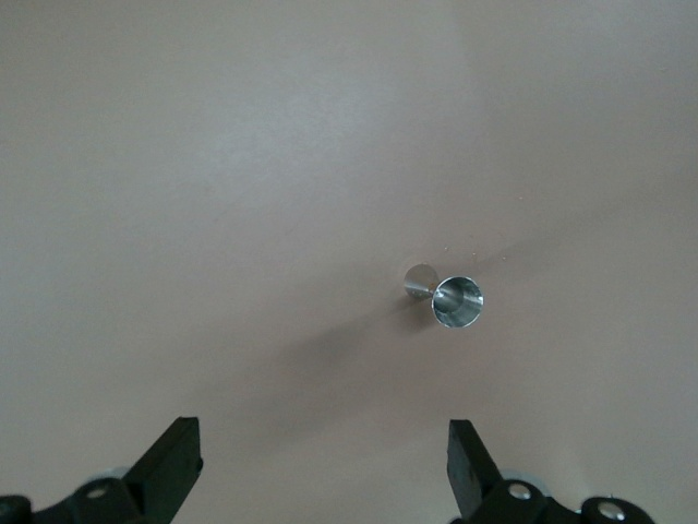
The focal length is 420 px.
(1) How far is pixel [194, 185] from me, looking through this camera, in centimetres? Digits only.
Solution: 44.2
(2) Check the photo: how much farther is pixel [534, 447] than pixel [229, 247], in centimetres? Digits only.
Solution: 8.8
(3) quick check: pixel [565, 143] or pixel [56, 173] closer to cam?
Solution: pixel [56, 173]
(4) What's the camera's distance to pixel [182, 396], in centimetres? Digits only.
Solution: 47.1
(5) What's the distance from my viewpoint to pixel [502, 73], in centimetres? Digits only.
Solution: 47.0
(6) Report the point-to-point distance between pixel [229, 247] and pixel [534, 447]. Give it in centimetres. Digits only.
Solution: 45.7
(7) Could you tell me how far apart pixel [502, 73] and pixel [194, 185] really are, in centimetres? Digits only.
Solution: 35.9
